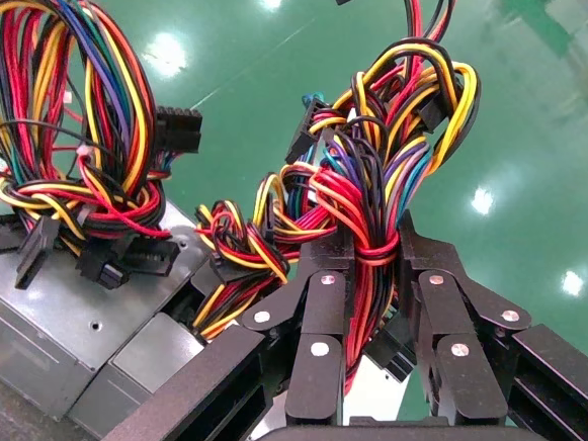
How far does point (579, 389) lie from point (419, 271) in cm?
5.0

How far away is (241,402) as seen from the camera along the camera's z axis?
9.2 cm

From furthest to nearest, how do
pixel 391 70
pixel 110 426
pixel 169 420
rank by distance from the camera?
pixel 110 426 → pixel 391 70 → pixel 169 420

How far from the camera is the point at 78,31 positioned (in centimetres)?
16.7

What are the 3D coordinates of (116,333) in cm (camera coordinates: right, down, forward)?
(-7.2, 4.7, 19.1)

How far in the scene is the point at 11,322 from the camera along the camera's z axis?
0.192 meters

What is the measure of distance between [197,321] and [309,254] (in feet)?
0.335

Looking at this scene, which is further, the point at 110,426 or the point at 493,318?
the point at 110,426

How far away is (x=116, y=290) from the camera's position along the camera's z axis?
0.198 m

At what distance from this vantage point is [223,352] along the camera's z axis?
9.3cm

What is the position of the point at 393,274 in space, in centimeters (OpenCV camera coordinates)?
(3.3, 1.8, 14.6)

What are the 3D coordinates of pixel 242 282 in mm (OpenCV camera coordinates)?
(-23, 29, 210)

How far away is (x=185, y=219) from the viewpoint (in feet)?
0.770

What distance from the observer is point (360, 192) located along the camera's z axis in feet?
0.456

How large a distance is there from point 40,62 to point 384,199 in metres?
0.147

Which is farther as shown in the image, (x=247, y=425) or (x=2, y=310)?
(x=2, y=310)

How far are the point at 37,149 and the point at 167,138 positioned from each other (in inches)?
1.95

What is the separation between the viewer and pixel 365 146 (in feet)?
0.457

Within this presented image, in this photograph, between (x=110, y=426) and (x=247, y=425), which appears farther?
(x=110, y=426)

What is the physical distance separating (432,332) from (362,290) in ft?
0.167

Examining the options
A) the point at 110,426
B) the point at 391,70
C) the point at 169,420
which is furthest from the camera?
the point at 110,426

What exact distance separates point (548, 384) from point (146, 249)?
0.166 metres

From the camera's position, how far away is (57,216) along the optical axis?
0.175 m
